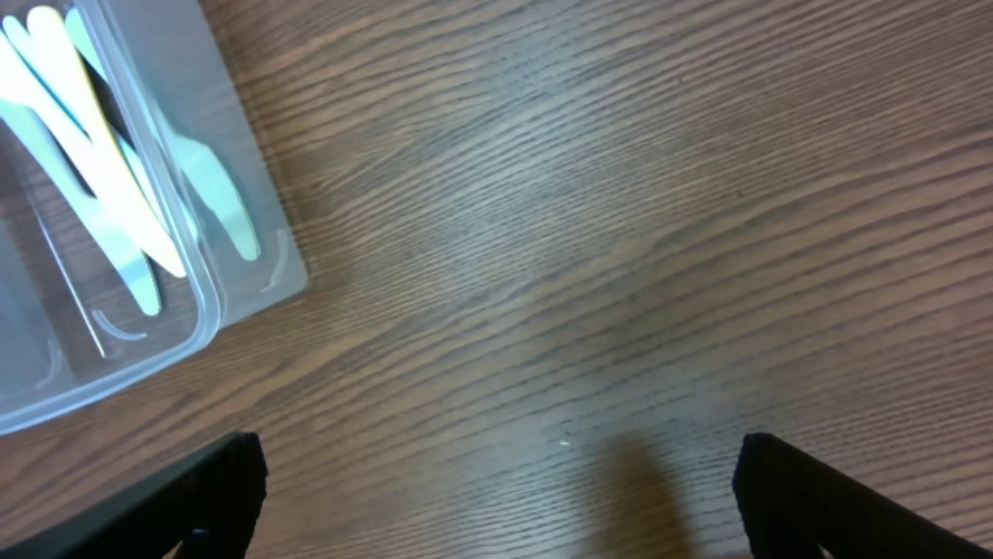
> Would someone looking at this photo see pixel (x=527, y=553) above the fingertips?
No.
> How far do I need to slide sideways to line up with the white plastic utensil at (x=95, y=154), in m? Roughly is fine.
Probably 0.24 m left.
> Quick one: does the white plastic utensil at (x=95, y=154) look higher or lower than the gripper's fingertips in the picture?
In the picture, the white plastic utensil at (x=95, y=154) appears higher than the gripper's fingertips.
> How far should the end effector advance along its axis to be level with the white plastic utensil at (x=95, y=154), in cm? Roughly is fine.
Around 23 cm forward.
